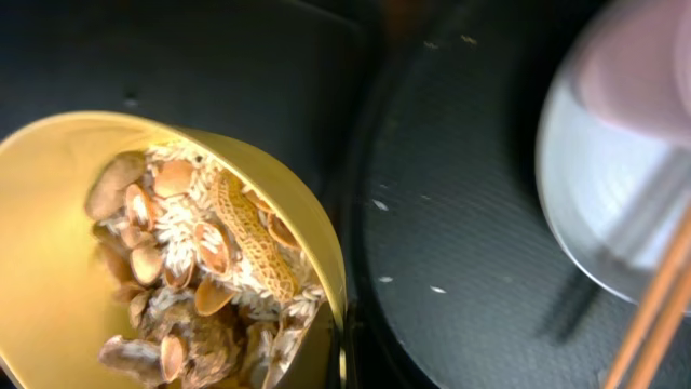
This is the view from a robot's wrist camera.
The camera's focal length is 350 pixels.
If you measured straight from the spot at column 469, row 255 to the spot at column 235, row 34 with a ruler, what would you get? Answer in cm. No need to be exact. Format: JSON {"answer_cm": 19}
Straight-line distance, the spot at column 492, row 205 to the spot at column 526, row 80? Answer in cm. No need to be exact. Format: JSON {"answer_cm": 7}
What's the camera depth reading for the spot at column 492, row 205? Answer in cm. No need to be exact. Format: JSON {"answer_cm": 21}
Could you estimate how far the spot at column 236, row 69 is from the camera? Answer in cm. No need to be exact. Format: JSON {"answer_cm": 20}
